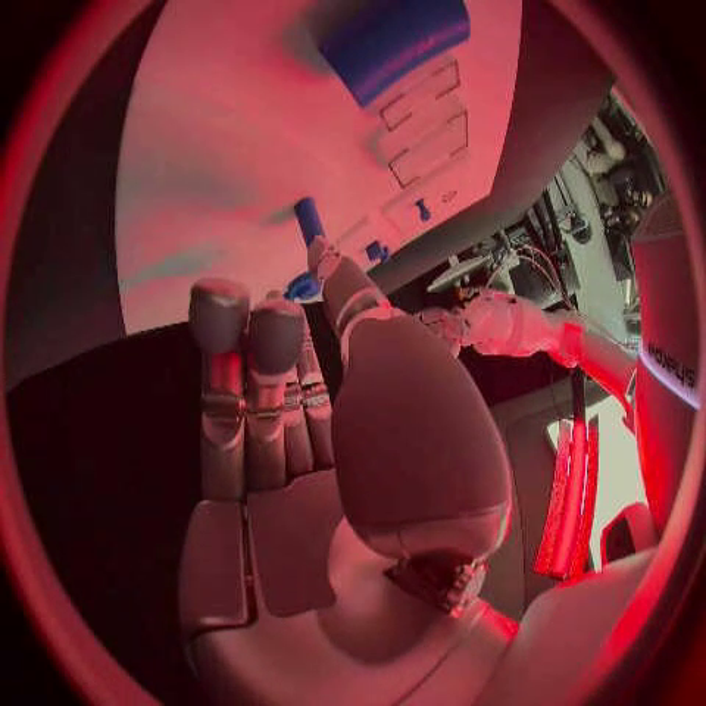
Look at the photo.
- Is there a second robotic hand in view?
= Yes, on the right.
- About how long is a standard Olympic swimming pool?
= 50 metres
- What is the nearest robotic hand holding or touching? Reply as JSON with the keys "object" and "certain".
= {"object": "possibly a small blue item near the fingertips", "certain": false}
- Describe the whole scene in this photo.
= A robotic hand reaches toward a pale work surface bathed in red light, with several blue objects and some dark outlines on it. Another robotic hand and arm can be seen on the right, with cluttered equipment in the background. The view is round, with dark corners.
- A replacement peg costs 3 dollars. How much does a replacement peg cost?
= 3 dollars
- Tell me the distance from the viewpoint to the short peg at (309, 221). [cm] Digits only.
= 13
